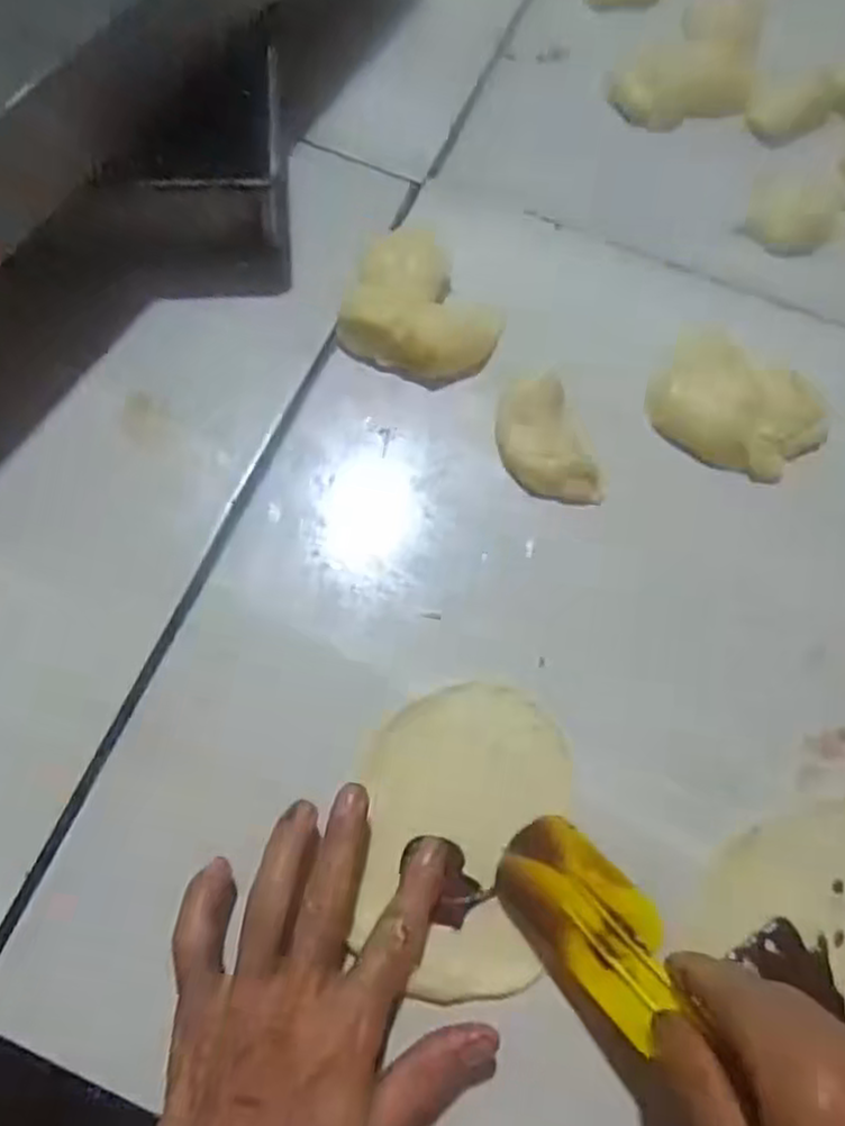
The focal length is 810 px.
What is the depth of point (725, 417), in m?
0.43
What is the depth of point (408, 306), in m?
0.43
